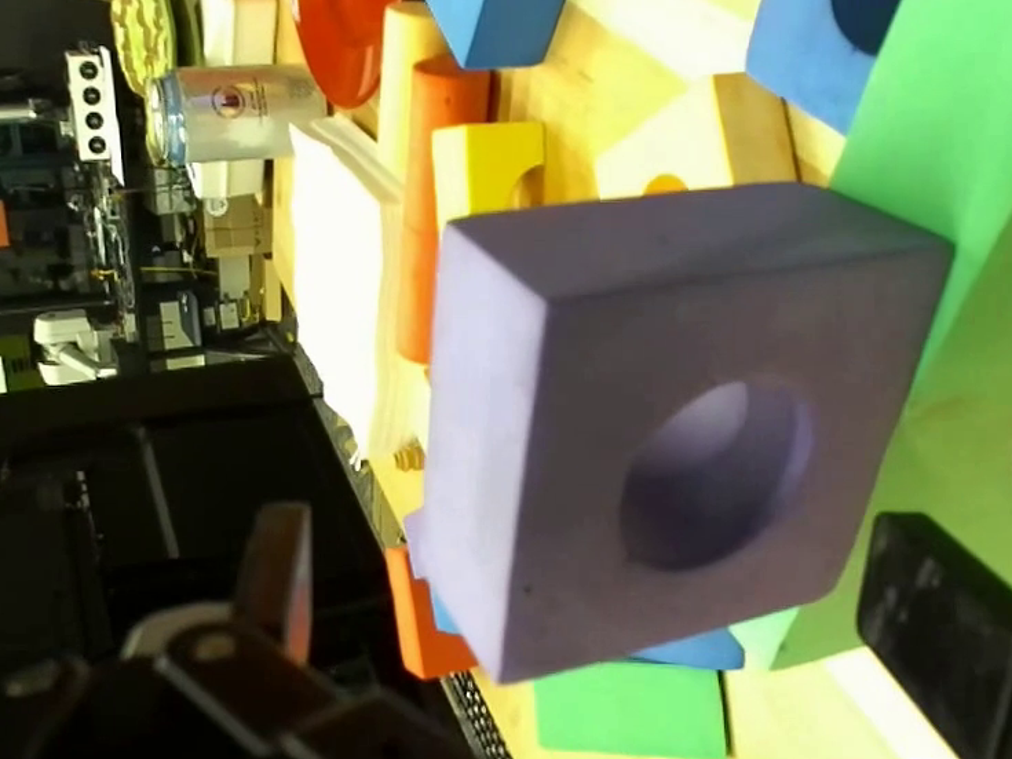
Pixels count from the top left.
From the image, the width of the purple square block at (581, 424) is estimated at 84 millimeters.
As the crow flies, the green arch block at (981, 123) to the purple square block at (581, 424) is 80 millimeters.
